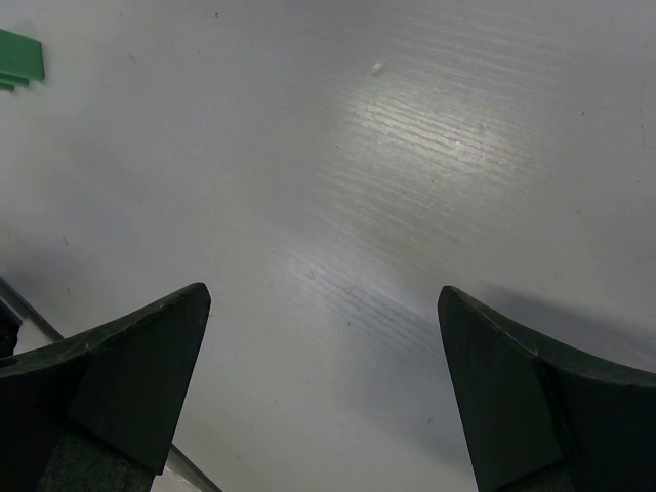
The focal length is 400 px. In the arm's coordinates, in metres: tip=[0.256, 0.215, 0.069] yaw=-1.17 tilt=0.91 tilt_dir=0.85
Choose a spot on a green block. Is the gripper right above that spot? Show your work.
Green block: at (22, 55)
Where the gripper would land: (380, 275)
Gap right in the picture ≈ -0.287 m
Gap up in the picture ≈ 0.149 m
Picture right, in the arm's axes = (cos(yaw), sin(yaw)) = (cos(-1.17), sin(-1.17)) = (0.390, -0.921)
Picture up, in the arm's axes = (-sin(yaw), cos(yaw)) = (0.921, 0.390)
Move = gap right × picture right + gap up × picture up = -0.287 × (0.390, -0.921) + 0.149 × (0.921, 0.390) = (0.025, 0.322) m
New position = tip + move = (0.256, 0.215) + (0.025, 0.322) = (0.281, 0.537) m
Length of the move = √(0.025² + 0.322²) = 0.323 m
Lined up (within 0.02 m)? 0.323 ≥ 0.02, so no
